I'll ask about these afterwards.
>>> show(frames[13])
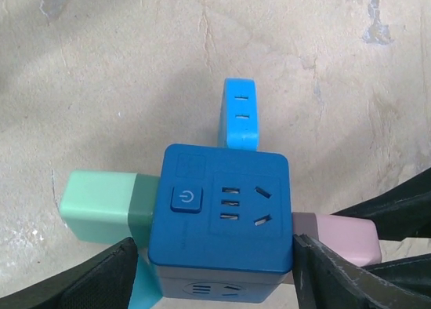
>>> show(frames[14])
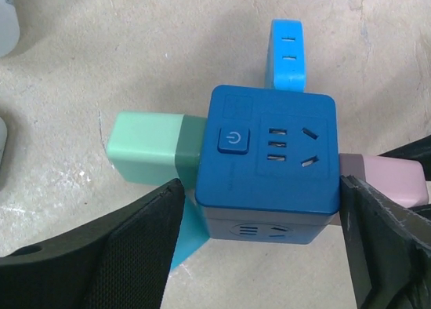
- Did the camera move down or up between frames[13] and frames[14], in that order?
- Down
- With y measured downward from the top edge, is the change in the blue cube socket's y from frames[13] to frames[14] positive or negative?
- Negative
